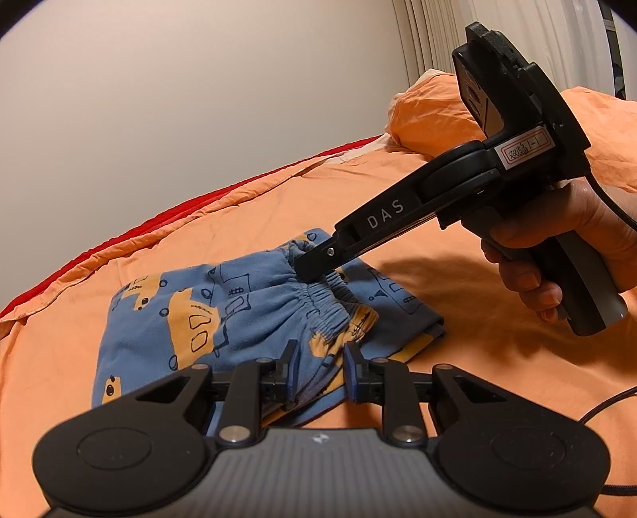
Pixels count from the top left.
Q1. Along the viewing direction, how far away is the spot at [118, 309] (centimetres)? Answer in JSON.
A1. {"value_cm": 19.8}

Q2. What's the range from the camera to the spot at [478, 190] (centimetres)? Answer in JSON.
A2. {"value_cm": 11.3}

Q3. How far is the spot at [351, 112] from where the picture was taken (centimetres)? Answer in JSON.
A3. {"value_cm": 173.3}

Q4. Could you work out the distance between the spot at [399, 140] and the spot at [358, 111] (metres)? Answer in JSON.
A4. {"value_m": 1.399}

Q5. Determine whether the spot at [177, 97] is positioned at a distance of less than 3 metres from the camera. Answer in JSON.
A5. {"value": true}

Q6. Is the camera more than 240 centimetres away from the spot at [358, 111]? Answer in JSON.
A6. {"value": false}

